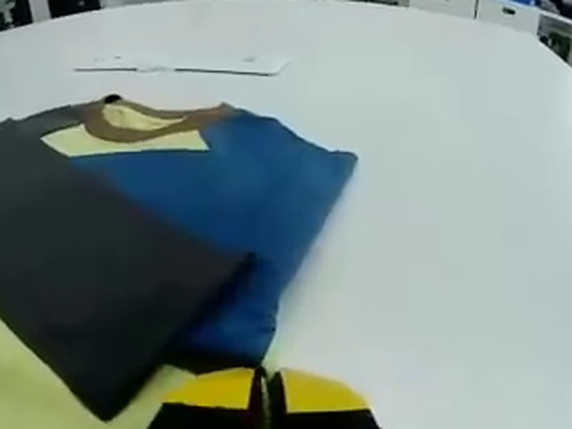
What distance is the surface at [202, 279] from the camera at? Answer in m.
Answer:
About 0.148 meters.
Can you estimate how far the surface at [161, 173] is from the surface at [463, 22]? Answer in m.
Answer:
About 0.773 meters.
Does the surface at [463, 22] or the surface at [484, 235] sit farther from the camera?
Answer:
The surface at [463, 22].
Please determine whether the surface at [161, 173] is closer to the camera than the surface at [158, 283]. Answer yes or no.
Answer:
No.
